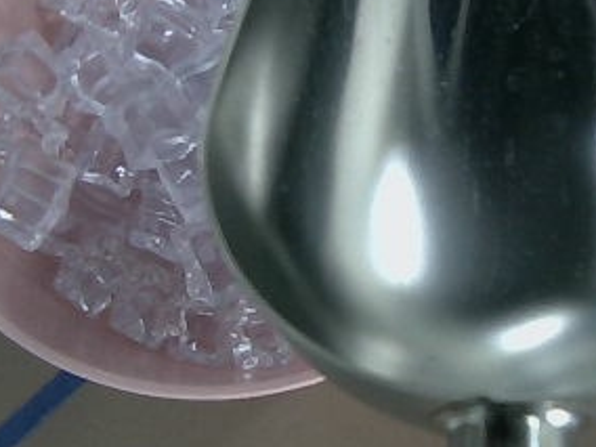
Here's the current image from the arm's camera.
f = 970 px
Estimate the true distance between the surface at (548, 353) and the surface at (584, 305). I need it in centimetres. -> 0.8 cm
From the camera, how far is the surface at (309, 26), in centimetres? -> 13.7 cm
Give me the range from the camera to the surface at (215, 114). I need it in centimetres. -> 14.0 cm
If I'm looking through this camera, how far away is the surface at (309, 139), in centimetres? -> 13.3 cm
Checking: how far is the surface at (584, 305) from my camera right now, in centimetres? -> 12.1 cm
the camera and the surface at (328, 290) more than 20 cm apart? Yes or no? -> no
